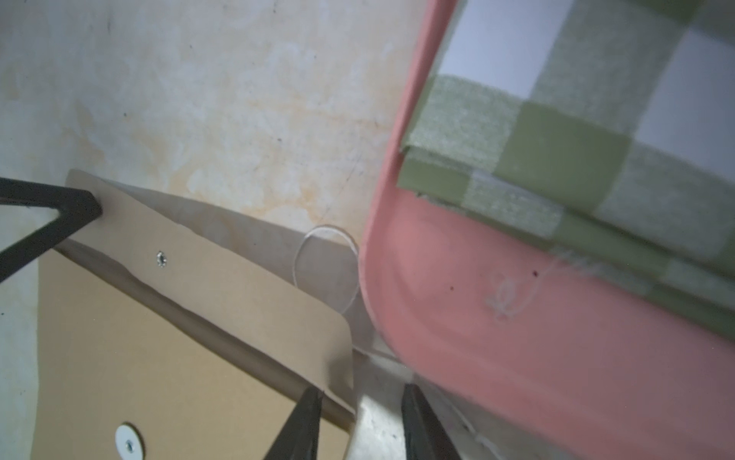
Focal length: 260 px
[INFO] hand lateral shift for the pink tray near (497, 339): Right: 4.2 centimetres.
